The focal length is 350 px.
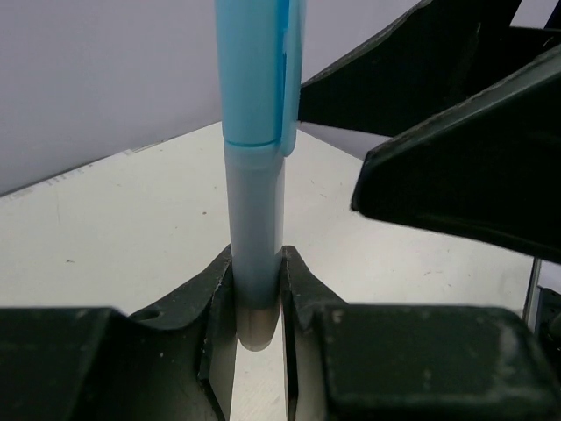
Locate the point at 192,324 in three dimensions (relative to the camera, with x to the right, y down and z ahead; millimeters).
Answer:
(-17, 23, 71)

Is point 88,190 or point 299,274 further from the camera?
point 88,190

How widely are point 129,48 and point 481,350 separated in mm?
696

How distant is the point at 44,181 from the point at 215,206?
0.293m

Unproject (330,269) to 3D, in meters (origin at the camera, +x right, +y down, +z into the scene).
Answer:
(0.086, 0.085, 0.522)

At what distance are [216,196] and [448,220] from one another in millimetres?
553

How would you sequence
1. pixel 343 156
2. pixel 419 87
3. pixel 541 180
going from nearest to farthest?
pixel 541 180
pixel 419 87
pixel 343 156

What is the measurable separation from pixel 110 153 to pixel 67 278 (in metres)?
0.320

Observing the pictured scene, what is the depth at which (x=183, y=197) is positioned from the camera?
592 mm

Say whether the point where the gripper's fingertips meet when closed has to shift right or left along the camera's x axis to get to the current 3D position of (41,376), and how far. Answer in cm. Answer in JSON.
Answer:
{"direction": "left", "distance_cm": 1.7}

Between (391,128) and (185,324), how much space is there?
4.59 inches

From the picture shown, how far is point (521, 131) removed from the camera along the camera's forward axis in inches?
2.64

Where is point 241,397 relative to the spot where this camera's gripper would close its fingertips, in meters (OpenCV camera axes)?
(-0.029, 0.179, 0.214)

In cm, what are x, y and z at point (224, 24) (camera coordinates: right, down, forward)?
(-1.0, -3.9, 7.1)

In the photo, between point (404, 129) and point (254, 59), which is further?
point (404, 129)

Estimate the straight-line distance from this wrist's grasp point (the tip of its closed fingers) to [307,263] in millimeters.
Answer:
384

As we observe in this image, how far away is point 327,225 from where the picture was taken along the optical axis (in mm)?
597

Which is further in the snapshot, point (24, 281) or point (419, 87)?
point (24, 281)

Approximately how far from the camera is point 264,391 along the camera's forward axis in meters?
0.372

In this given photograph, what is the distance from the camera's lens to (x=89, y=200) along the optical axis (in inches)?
21.66

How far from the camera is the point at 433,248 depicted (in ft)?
1.952

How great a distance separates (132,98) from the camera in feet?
2.141

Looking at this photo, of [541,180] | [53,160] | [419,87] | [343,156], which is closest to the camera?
[541,180]

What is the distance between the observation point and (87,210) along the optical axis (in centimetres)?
53.4

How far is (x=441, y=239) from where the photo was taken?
0.618m

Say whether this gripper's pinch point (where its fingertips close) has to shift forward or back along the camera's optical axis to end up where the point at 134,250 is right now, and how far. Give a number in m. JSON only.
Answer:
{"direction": "forward", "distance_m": 0.340}

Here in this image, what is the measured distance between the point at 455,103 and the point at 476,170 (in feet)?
0.280
